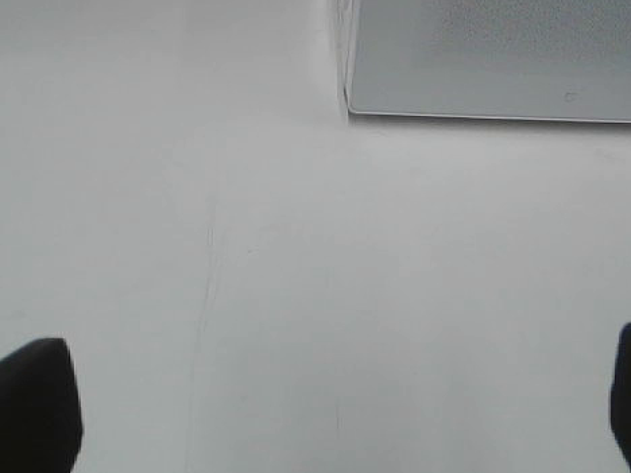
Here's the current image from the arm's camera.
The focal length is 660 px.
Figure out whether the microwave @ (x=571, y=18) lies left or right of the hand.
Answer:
Right
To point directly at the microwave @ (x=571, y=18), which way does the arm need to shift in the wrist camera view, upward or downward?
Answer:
Up
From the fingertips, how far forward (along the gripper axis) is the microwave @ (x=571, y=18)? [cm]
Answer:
Around 39cm
